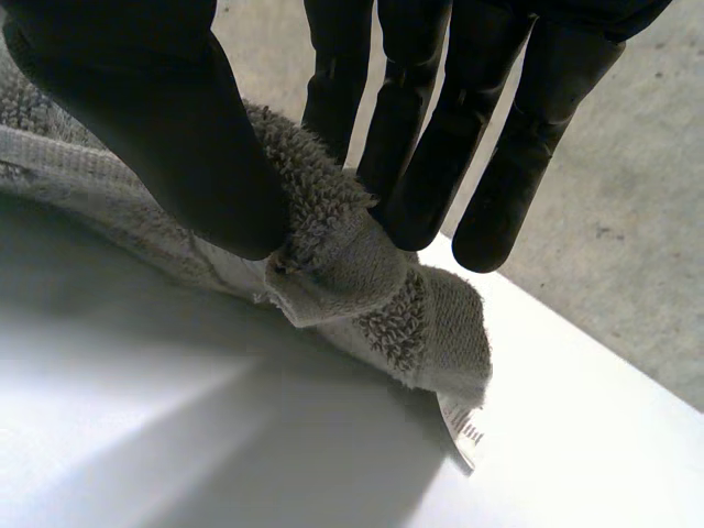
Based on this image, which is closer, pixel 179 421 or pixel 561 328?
pixel 179 421

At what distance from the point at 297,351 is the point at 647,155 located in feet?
1.452

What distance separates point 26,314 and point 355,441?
5.47 inches

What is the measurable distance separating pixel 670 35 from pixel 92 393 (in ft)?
1.837

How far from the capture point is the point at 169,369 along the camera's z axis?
17.0 centimetres

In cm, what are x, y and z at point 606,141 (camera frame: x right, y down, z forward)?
(28.0, -12.9, 46.5)

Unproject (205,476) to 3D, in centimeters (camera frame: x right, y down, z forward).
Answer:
(-4.8, 7.3, 14.4)

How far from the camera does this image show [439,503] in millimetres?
182

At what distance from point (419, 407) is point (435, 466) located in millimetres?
30

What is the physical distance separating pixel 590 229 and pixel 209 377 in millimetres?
462

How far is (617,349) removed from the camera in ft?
1.625

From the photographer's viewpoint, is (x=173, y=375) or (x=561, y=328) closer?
(x=173, y=375)

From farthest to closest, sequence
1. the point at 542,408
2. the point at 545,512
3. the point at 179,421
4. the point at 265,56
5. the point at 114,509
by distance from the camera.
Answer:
the point at 265,56, the point at 542,408, the point at 545,512, the point at 179,421, the point at 114,509

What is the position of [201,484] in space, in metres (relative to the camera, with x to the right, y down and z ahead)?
(-0.048, 0.074, 0.142)

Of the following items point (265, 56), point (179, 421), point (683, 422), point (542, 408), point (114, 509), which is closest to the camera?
point (114, 509)

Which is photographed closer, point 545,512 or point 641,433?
point 545,512

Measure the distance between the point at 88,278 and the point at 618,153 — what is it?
504 mm

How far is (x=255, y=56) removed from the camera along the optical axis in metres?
0.656

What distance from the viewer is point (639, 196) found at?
1.508 feet

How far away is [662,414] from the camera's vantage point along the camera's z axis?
404 mm

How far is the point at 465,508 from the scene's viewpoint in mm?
186

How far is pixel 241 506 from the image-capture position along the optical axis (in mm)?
142

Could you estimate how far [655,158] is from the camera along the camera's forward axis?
44.8 cm
